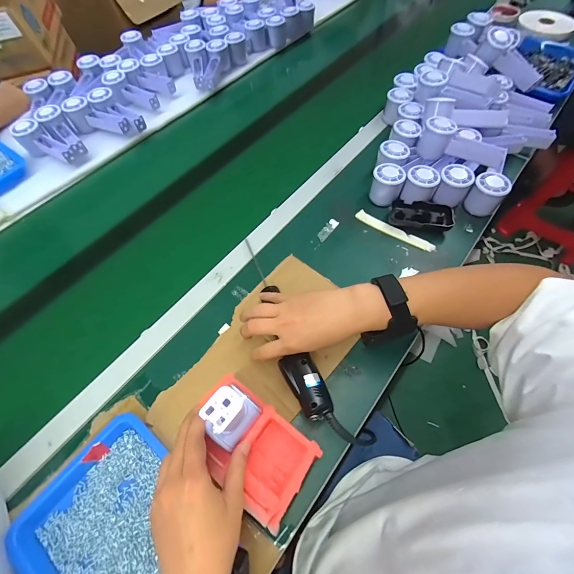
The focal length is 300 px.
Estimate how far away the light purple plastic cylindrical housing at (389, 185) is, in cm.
56.6
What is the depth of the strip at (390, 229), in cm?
55.7
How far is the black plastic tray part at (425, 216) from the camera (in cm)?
54.9
